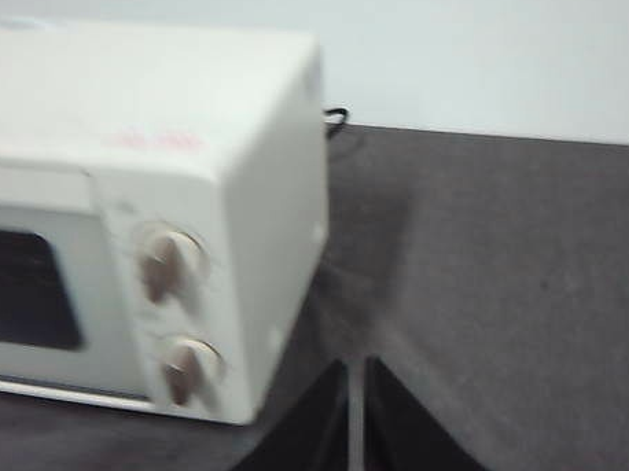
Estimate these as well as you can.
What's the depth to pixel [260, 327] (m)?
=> Roughly 0.361 m from the viewpoint.
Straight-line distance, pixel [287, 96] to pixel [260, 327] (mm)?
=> Somewhere around 135 mm.
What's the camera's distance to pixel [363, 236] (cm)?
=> It's roughly 57.5 cm from the lens.
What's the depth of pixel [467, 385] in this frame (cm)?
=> Roughly 42.6 cm.
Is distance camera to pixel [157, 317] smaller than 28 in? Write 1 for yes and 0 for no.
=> 1
